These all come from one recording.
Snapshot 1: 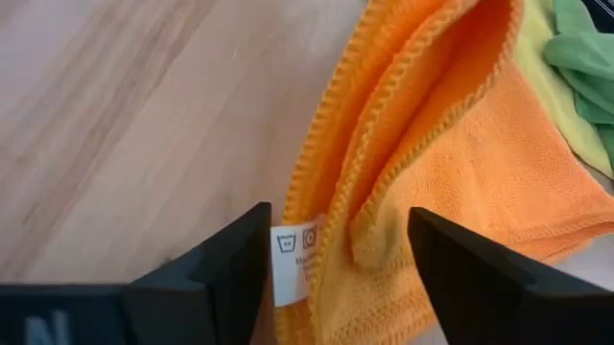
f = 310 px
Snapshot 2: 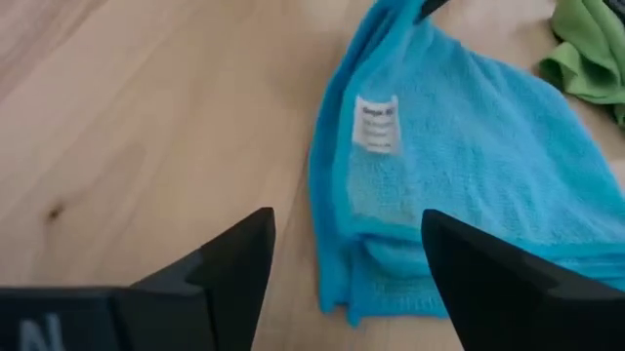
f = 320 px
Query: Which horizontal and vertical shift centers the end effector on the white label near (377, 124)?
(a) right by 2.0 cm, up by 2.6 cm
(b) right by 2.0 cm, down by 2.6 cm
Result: a
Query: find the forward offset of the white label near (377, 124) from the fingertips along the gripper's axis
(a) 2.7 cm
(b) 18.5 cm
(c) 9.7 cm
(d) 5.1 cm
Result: d
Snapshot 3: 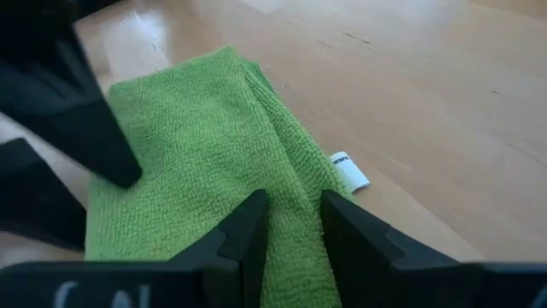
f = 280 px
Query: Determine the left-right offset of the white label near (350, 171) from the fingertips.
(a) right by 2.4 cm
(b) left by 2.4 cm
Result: a
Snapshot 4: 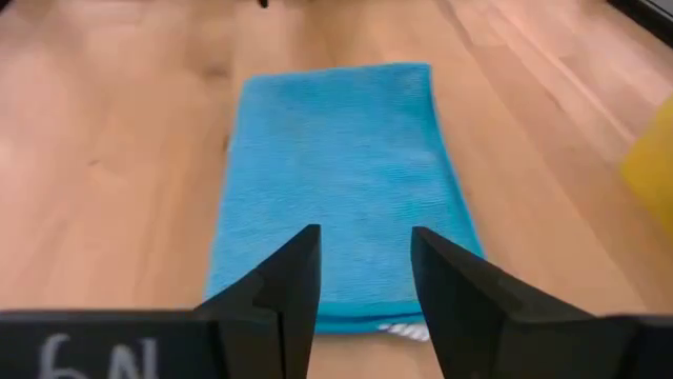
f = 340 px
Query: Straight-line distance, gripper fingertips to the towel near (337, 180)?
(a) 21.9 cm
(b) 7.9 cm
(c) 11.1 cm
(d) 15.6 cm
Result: c
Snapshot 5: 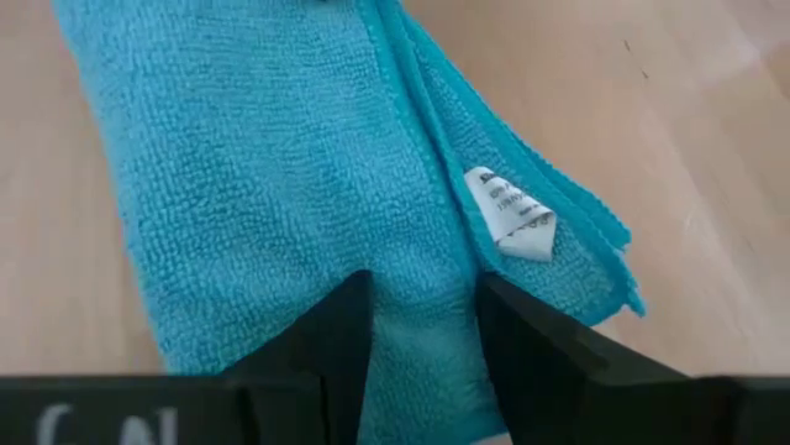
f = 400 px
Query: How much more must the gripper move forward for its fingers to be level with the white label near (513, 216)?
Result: 0.9 cm
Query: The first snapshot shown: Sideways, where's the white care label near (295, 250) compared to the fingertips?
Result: left by 1.4 cm
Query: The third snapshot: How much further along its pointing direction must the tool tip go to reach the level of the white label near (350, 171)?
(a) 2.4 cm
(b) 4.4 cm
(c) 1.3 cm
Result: c
